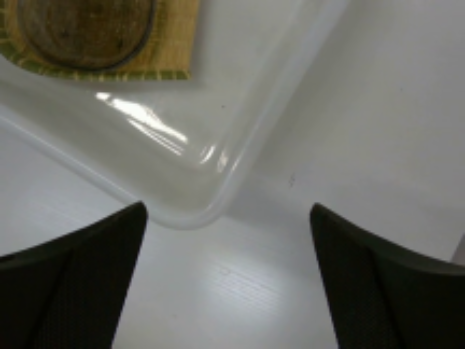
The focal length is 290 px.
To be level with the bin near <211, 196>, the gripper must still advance 4.5cm.
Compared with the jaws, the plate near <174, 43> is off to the left.
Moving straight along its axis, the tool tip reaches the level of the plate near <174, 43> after 21.2cm.
